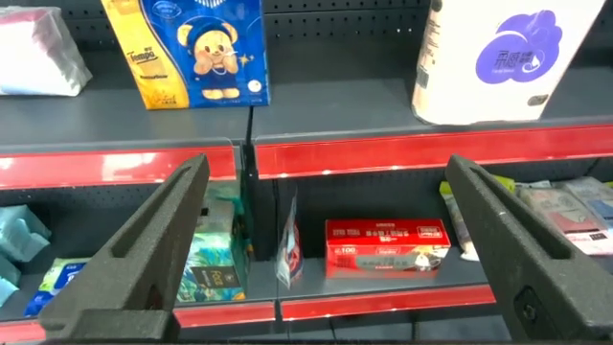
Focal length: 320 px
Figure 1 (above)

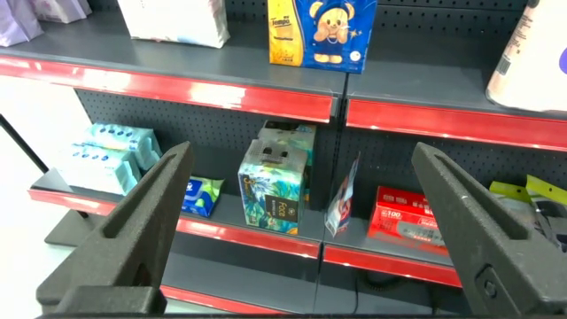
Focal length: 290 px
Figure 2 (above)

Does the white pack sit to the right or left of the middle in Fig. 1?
left
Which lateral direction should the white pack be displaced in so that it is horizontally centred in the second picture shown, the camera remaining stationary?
right
